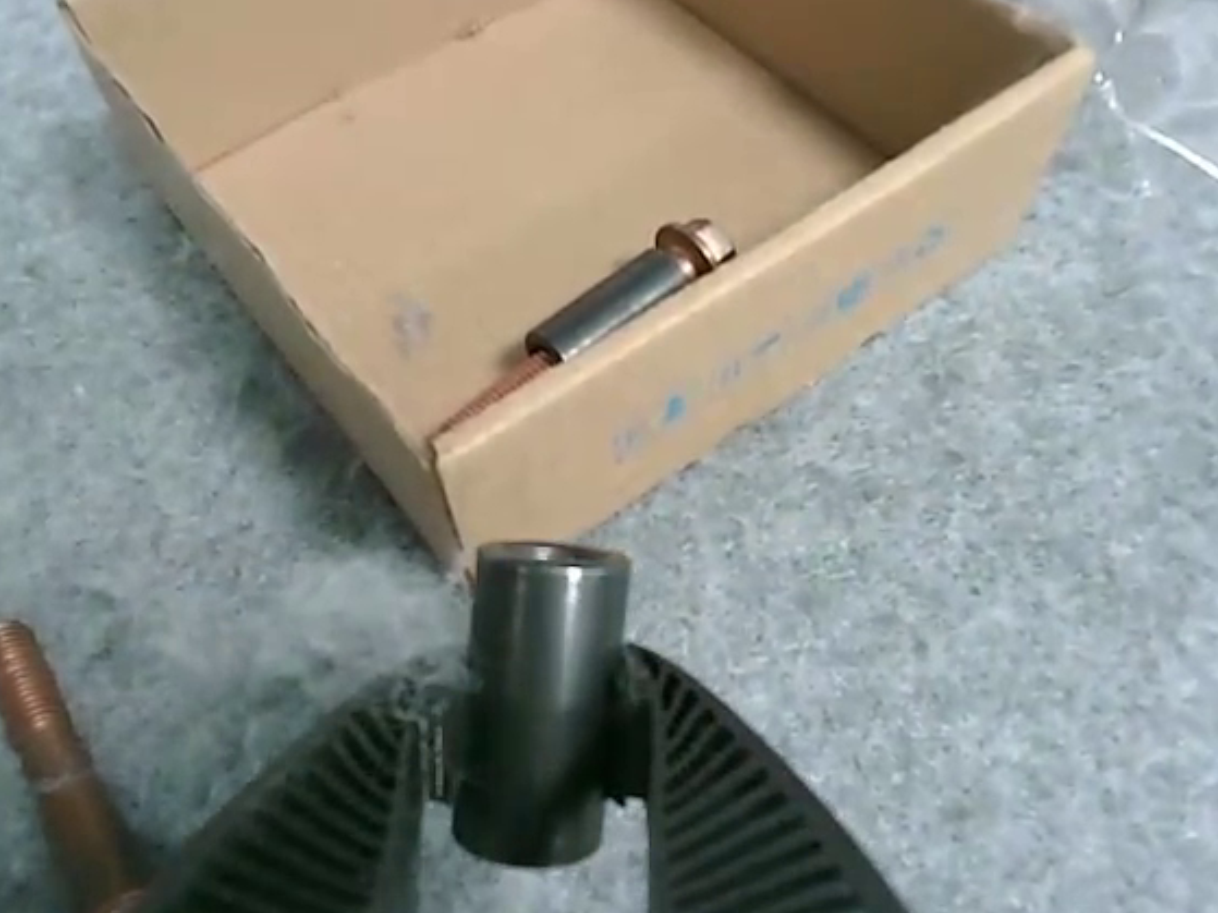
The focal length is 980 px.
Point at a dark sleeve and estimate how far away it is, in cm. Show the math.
Location: (545, 595)
Edges: (523, 866), (556, 543)
Apparent size = sqrt((556 - 523)^2 + (866 - 543)^2) = 325 px
Real size: about 3.9 cm
Distance = focal length * real size / apparent size = 980 * 3.9 / 325 = 11.8 cm
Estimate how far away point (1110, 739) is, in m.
0.171
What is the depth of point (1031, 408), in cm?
20.8
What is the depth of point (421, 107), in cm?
26.1
